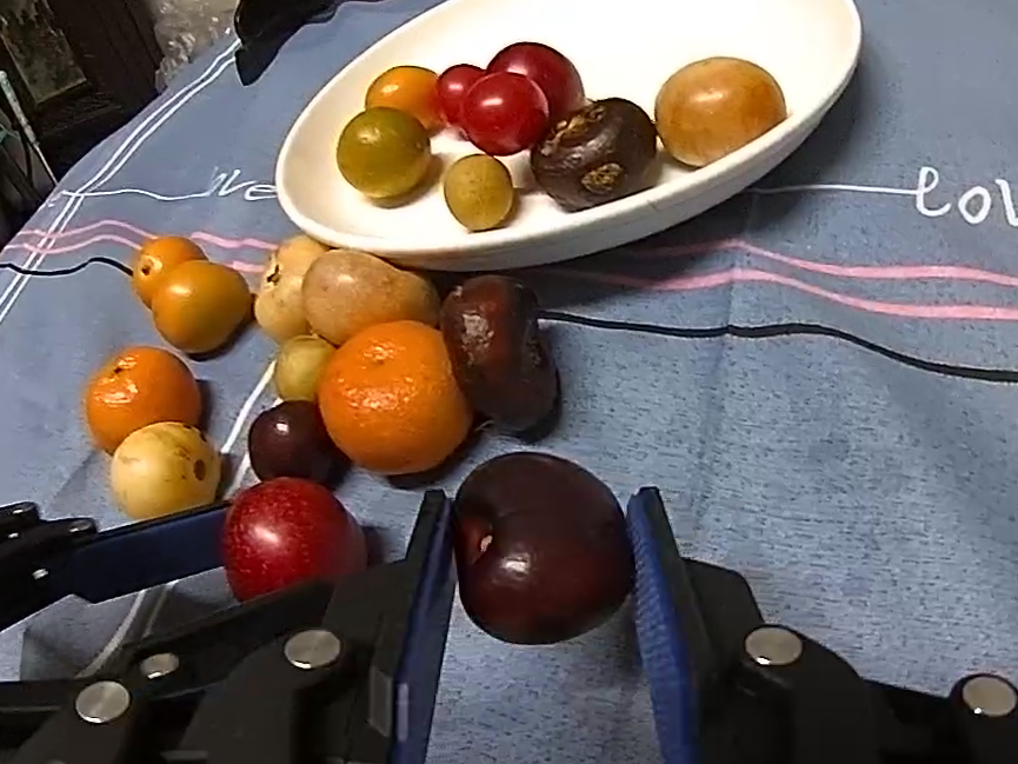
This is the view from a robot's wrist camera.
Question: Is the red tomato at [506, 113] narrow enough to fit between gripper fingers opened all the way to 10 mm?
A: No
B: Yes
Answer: A: No

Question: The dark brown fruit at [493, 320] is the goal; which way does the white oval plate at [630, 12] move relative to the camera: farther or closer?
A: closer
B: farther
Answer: A: closer

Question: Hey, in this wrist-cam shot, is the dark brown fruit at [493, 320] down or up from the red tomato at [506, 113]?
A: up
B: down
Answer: B: down

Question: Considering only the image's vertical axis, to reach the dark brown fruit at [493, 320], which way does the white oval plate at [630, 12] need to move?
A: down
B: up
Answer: A: down

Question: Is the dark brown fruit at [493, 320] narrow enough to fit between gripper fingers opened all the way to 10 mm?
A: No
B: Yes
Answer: A: No

